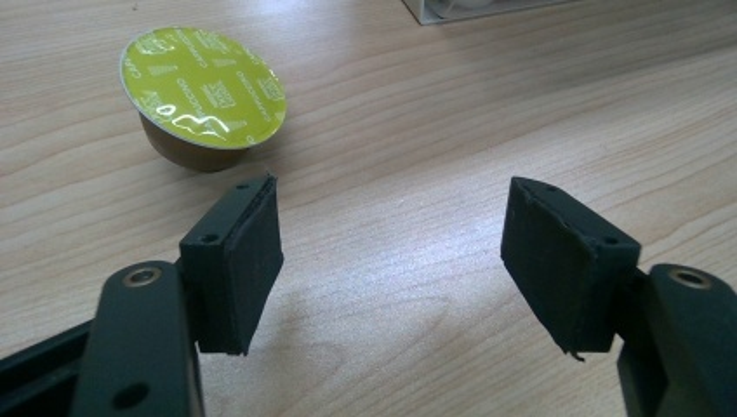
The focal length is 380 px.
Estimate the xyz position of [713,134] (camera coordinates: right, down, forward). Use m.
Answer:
(0.167, -0.036, 0.181)

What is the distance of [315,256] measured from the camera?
135 mm

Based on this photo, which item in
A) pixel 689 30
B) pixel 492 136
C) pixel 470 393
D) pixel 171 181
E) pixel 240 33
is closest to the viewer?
pixel 470 393

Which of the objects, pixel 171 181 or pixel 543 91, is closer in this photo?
pixel 171 181

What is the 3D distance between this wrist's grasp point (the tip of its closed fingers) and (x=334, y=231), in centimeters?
3.9

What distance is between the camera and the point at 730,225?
0.154 metres

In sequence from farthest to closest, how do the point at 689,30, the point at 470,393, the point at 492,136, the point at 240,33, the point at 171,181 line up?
1. the point at 689,30
2. the point at 240,33
3. the point at 492,136
4. the point at 171,181
5. the point at 470,393

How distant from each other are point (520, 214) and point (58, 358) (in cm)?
9.9

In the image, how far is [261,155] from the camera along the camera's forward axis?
0.514 ft

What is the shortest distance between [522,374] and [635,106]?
0.497ft

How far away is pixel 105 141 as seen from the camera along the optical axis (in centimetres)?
15.5

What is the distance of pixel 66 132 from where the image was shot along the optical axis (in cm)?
15.6

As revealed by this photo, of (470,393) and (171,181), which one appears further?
(171,181)

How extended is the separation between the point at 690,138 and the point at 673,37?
86 mm

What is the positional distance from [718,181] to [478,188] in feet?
0.361

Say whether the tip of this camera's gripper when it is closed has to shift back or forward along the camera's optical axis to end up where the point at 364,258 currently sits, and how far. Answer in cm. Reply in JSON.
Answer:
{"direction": "forward", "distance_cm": 2.8}

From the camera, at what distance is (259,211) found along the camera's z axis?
0.292 ft

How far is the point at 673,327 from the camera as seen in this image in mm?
56

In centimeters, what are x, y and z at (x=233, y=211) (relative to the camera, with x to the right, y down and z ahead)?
(-3.0, 0.0, 8.4)

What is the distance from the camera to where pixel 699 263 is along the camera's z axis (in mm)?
143

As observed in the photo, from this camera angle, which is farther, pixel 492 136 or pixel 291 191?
pixel 492 136

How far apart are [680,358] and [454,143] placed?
12.5cm

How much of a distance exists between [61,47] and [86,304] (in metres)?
0.140

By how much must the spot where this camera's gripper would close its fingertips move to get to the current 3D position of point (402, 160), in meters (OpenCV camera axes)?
(0.010, -0.016, 0.052)

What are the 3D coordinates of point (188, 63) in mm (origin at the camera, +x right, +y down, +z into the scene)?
(-61, -49, 127)

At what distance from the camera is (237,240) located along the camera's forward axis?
7.5cm

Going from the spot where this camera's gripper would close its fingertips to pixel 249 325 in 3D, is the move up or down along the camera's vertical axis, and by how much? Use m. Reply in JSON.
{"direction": "down", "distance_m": 0.030}
